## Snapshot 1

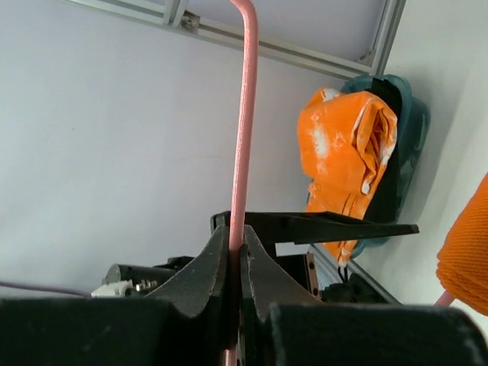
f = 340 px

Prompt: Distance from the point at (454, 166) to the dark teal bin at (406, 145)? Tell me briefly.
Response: I'd say 8.4 centimetres.

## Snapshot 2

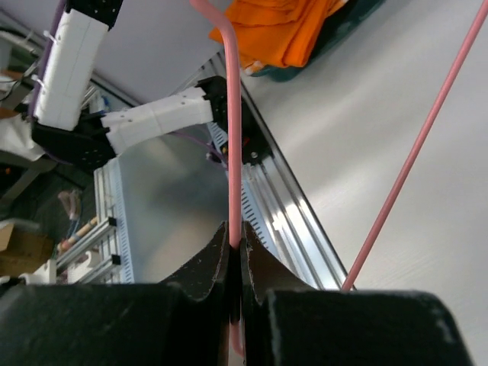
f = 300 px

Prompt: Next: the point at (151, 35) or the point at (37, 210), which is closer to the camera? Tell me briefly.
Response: The point at (151, 35) is nearer the lens.

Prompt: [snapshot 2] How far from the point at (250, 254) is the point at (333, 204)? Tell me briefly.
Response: I get 44.5 centimetres.

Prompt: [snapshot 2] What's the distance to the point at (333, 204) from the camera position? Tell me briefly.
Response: Approximately 51.7 centimetres.

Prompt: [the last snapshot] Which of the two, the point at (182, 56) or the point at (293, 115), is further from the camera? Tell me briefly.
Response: The point at (182, 56) is the more distant one.

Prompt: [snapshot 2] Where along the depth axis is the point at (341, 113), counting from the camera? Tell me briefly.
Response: Roughly 56.5 centimetres from the viewpoint.

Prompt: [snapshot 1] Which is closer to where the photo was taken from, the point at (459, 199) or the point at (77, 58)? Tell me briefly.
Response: Looks like the point at (459, 199).

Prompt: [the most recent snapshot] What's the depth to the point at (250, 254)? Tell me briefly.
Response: 9.8 centimetres.

